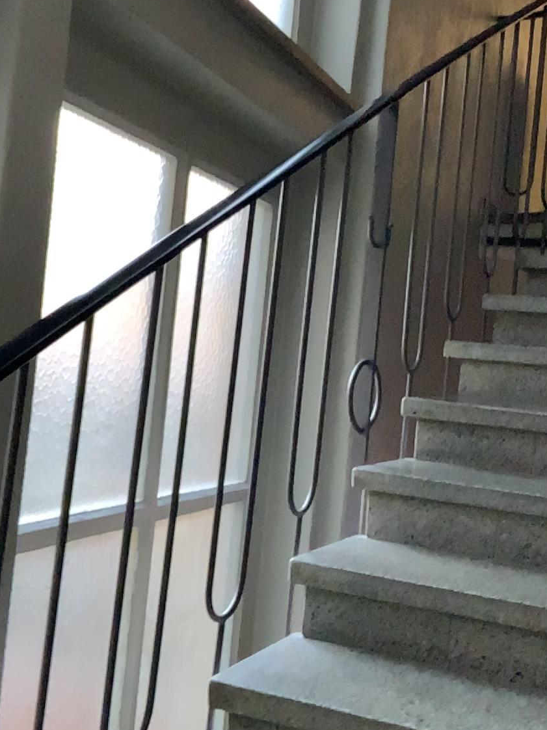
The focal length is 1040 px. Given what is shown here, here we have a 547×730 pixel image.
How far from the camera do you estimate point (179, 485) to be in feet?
6.02

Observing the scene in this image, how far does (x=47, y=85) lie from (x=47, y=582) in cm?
81

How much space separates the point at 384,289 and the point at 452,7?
2009 millimetres

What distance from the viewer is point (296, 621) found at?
251 cm

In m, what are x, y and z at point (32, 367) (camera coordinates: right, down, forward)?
(-0.37, 0.00, 1.61)

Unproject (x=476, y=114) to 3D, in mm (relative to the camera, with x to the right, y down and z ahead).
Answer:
(626, -771, 3166)

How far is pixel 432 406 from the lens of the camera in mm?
2717

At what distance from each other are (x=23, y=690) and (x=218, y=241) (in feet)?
2.74

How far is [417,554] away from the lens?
7.39 feet

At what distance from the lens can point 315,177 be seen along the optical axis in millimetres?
2144

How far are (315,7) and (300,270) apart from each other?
4.43 ft

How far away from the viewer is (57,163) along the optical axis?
2232mm

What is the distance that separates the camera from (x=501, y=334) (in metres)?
3.15

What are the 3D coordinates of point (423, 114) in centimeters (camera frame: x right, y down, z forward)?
(40, -66, 273)

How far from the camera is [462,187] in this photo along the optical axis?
310 centimetres

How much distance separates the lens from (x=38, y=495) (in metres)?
1.76
